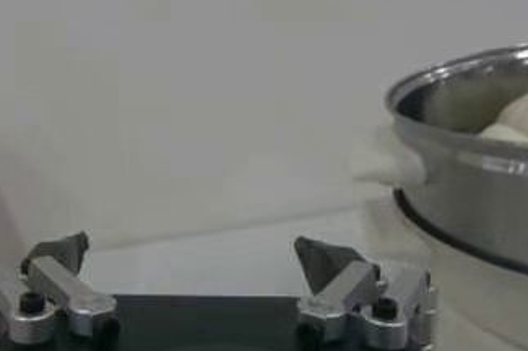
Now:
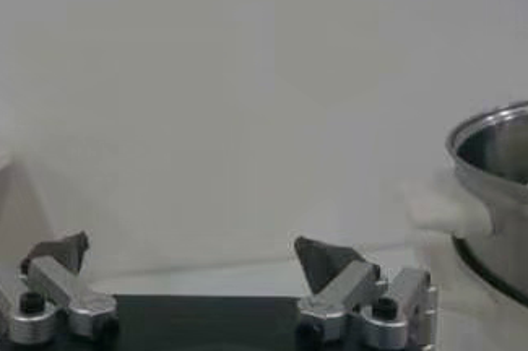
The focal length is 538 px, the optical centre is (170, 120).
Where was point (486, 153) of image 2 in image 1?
[425, 109]
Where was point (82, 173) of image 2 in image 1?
[36, 150]
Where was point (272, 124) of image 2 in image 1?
[224, 93]
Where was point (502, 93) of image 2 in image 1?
[445, 55]
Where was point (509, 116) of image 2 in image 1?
[445, 73]
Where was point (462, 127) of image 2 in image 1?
[400, 84]
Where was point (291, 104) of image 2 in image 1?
[243, 73]
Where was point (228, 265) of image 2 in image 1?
[186, 236]
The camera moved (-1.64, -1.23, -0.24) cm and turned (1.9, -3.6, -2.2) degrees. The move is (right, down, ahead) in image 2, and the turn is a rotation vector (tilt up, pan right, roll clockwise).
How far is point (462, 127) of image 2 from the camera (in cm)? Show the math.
Same point in image 1: (400, 84)
Lens distortion: small
Without the rotation = (400, 84) rotated by (-1.9, 3.6, 2.2) degrees = (442, 111)
Disparity in x = 442 - 462 = -20 px
Pixels from centre = 442 - 170 = 272 px
Depth = (focal length * move right - pixels from centre * move ahead) / disparity = (538 * (-1.64) - 272 * (-0.24)) / (-20) = (-882.32 - (-65.28)) / (-20) = -817.04 / (-20) = 40.9 cm
